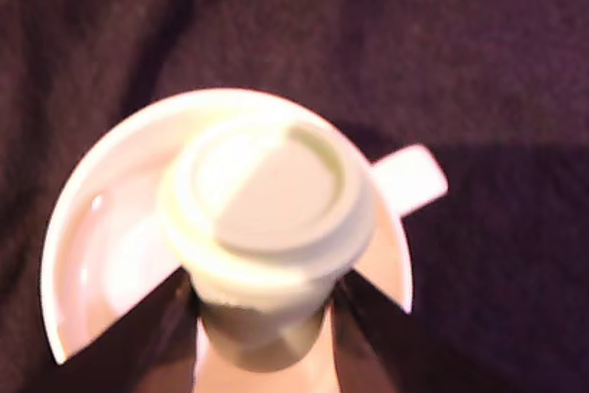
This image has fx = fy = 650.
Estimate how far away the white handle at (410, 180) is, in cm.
16.5
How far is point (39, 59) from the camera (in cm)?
22.7
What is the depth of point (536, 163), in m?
0.247
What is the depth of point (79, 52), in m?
0.232
